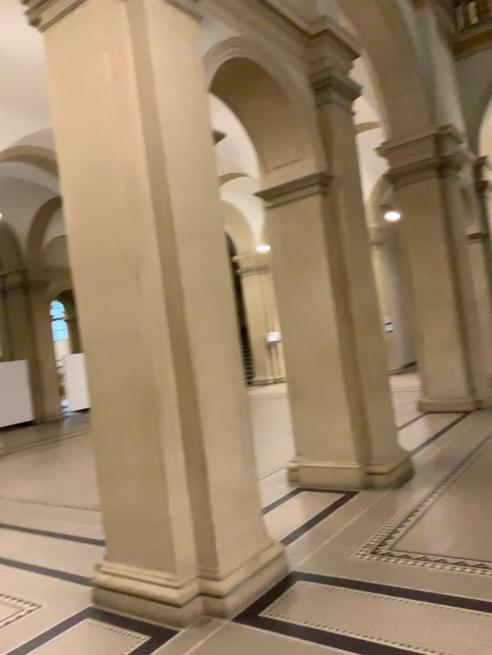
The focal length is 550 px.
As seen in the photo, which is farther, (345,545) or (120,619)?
(345,545)

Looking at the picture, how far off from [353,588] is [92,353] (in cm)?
221

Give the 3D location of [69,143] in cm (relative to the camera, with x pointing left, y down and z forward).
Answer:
(120, -123, 369)

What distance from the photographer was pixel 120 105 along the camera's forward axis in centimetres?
341

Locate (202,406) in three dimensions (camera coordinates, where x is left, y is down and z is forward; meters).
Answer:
(0.28, 0.51, 3.44)

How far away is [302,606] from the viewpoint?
3209mm

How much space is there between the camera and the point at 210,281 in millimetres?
3568

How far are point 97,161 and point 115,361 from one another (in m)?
1.29

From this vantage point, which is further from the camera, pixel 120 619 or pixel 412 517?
pixel 412 517

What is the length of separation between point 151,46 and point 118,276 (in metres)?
1.49

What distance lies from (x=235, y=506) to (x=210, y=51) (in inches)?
123

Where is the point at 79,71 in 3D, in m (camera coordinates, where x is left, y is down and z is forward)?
(1.10, -1.67, 3.58)

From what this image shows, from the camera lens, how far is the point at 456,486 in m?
4.94

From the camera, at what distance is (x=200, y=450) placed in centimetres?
342

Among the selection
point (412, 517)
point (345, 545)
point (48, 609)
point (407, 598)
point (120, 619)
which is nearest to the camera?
point (407, 598)

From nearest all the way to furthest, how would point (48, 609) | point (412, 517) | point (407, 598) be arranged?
point (407, 598) → point (48, 609) → point (412, 517)

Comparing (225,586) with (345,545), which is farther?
(345,545)

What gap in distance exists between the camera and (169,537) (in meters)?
3.37

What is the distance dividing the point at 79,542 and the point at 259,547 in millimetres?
1957

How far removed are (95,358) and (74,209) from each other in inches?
40.2

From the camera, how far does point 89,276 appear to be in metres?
3.60

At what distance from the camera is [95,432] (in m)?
3.64

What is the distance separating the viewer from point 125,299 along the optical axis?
3.45 metres
